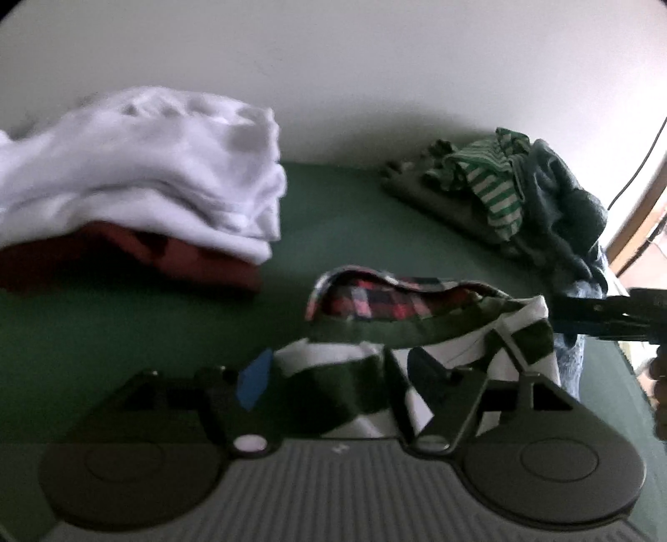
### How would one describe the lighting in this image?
The lighting is rather dim, with the foreground in shadow and a brighter area at the right edge.

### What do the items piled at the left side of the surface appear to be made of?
Fabric

### what is distance of pixel (334, 428) to the camera
Answer in cm. Leave out the unit.
14.4

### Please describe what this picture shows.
A dark gripper is positioned over a green surface that holds folded white and dark red cloth on the left, a striped garment with a plaid lining in the middle, and a heap of dark and striped clothing on the right.

